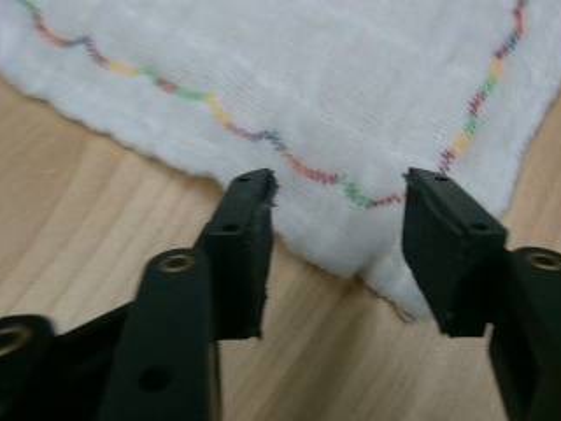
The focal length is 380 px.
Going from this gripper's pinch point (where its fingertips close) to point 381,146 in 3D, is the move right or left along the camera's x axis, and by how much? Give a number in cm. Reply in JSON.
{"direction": "right", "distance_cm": 2.5}

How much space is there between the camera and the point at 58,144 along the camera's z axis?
0.15 meters

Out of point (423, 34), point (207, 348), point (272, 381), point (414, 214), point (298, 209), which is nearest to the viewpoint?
point (207, 348)

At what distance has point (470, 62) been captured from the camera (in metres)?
0.16

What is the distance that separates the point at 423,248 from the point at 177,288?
0.180 ft

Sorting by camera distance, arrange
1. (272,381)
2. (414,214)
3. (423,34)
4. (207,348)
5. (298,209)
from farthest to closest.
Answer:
(423,34)
(298,209)
(272,381)
(414,214)
(207,348)

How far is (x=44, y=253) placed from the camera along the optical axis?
0.13 m

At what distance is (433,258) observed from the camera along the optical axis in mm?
81

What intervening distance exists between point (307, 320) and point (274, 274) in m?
0.02

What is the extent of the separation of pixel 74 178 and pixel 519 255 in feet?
0.47

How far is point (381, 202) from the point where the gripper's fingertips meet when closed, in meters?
0.04

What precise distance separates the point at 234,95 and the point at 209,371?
0.410 feet

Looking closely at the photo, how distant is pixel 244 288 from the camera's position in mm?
76

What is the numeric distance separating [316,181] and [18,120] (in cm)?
11.8

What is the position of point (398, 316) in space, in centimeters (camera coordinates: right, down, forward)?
(3.8, 3.4, 12.0)

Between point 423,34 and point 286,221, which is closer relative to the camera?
point 286,221

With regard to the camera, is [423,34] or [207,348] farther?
[423,34]

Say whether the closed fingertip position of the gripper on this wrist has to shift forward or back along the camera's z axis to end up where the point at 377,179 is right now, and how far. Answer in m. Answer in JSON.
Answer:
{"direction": "forward", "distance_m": 0.032}

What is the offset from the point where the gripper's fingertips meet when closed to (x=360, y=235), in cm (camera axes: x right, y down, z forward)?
(1.4, 1.3, 2.4)

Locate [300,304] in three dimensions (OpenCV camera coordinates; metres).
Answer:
(0.007, 0.030, 0.123)

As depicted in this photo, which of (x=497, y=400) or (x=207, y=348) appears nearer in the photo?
(x=207, y=348)

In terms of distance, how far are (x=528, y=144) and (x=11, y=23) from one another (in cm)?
22.4

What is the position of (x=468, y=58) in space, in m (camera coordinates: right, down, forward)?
(0.082, -0.066, 0.159)

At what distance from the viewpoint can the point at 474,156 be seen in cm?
14.0

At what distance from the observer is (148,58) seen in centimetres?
16.5

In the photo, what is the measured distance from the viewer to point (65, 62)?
0.17 meters

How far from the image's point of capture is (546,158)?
0.14m
